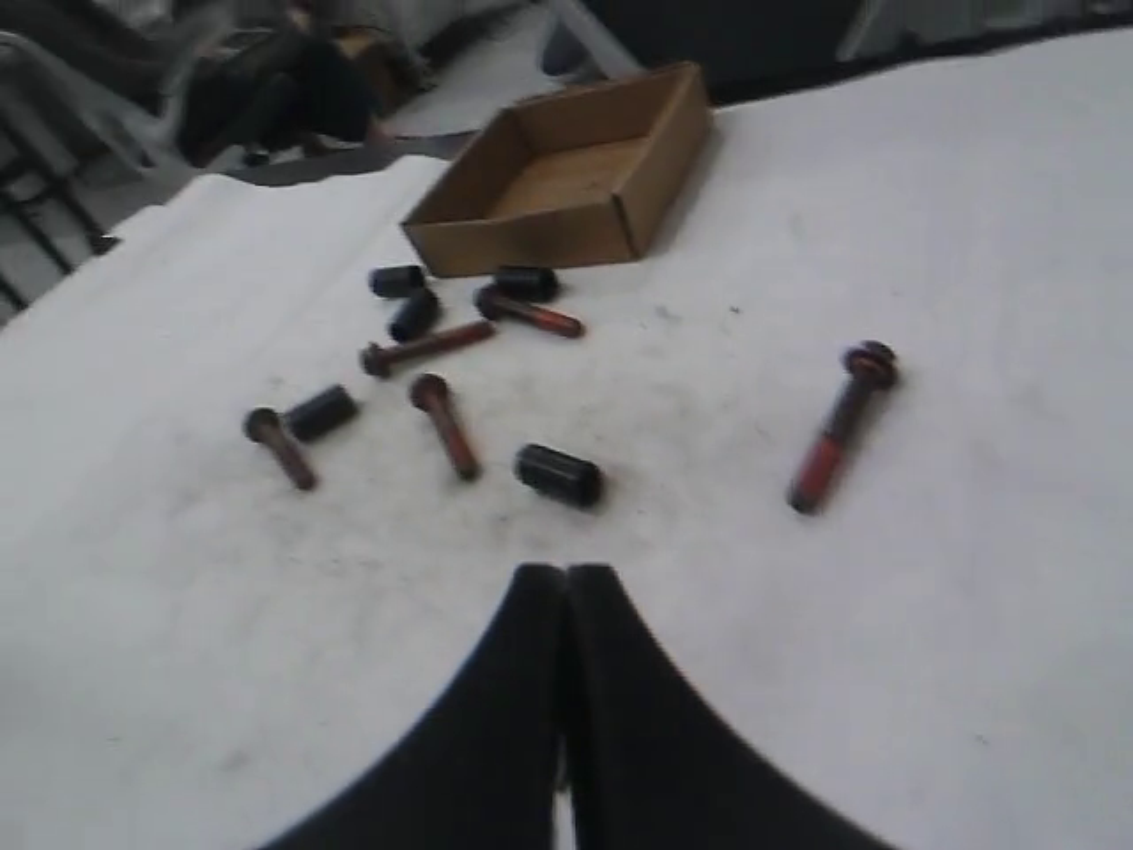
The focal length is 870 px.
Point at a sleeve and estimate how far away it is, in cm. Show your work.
Pixel: (558, 471)
Opposite edges: (515, 461), (602, 491)
Apparent size = √((602 - 515)² + (491 - 461)²) = 92 px
Physical size ≈ 3.9 cm
Distance from the camera = focal length × physical size / apparent size = 870 × 3.9 / 92 = 36.9 cm
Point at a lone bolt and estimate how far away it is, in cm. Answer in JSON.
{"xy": [845, 427], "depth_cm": 31.7}
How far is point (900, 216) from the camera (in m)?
0.414
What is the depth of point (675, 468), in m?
0.344
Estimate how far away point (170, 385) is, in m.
0.560
